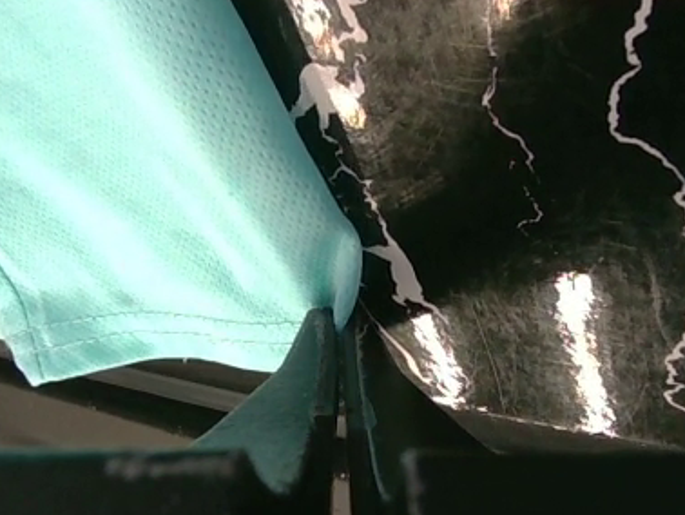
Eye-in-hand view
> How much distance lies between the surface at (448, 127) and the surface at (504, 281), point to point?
3.1 centimetres
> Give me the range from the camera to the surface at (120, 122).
13.7 centimetres
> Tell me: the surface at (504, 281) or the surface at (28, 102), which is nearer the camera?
The surface at (504, 281)
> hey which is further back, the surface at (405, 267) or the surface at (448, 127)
The surface at (405, 267)
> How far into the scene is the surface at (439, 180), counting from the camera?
11.6 centimetres
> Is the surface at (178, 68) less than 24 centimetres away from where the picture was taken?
Yes
